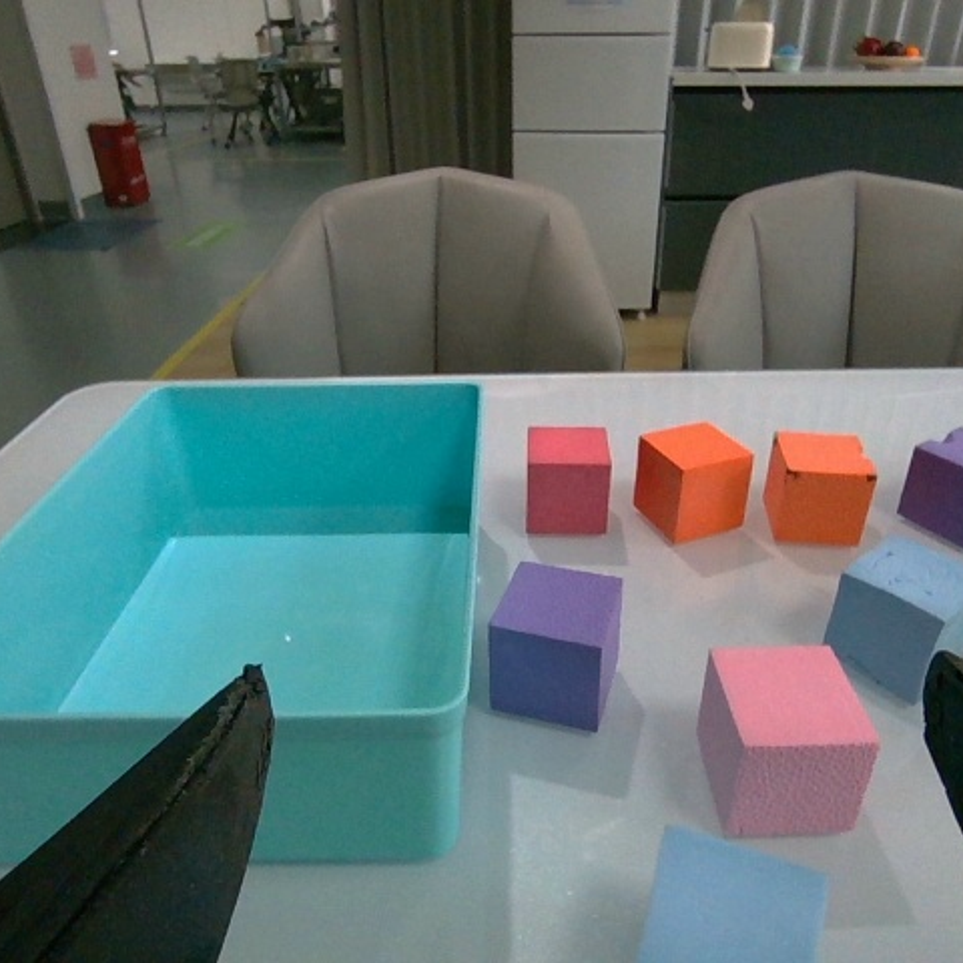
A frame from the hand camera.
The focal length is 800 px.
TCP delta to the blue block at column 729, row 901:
Right 7 centimeters, then down 19 centimeters, then forward 9 centimeters.
